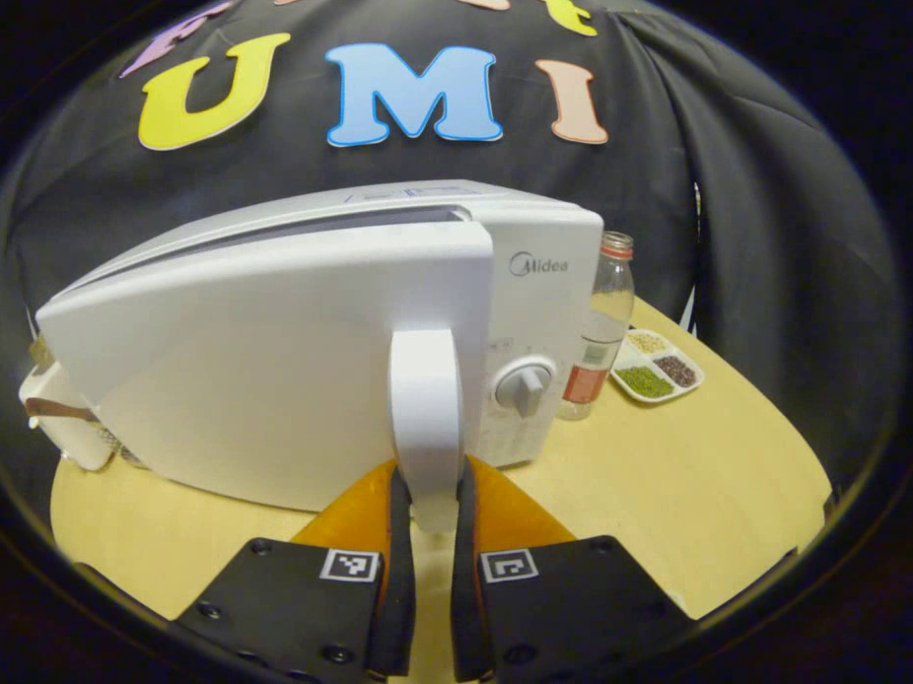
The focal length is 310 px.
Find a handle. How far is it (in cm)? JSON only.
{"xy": [426, 408], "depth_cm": 8.9}
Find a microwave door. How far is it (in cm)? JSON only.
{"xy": [264, 369], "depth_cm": 11.0}
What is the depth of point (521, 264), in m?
0.147
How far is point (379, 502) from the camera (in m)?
0.097
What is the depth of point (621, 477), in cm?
26.4
